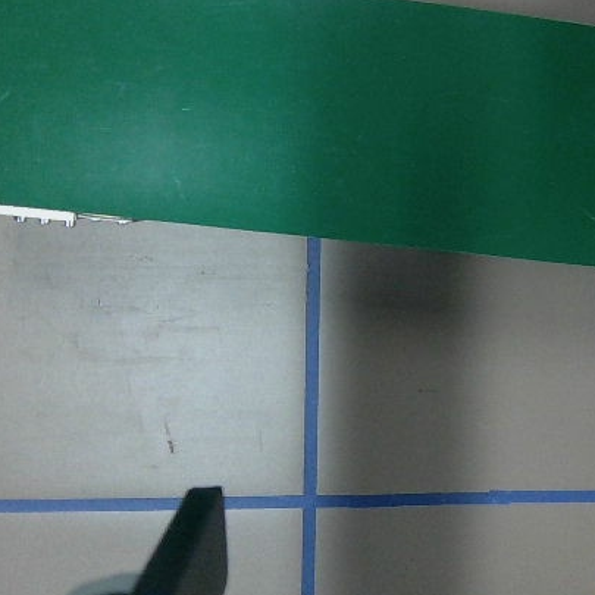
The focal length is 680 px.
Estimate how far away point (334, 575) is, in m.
0.525
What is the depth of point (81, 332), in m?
0.487
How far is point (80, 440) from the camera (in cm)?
49.6
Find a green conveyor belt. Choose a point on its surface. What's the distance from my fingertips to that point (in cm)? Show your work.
Where the fingertips would meet: pixel (426, 499), depth: about 16.0 cm
Green conveyor belt: pixel (130, 90), depth: about 40.5 cm
Forward = object depth - fingertip depth = 40.5 - 16.0 = 24.5 cm
Right of the fingertips: about -15.9 cm
Down from the fingertips: about -15.5 cm
Straight-line distance = sqrt(forward^2 + right^2 + down^2) = sqrt(24.5^2 + (-15.9)^2 + (-15.5)^2) = 33.1 cm
